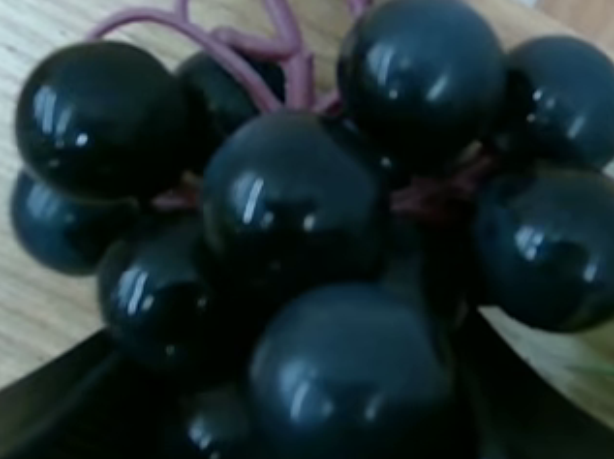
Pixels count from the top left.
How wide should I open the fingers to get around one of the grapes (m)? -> 0.019 meters
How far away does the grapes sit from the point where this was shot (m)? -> 0.076 meters
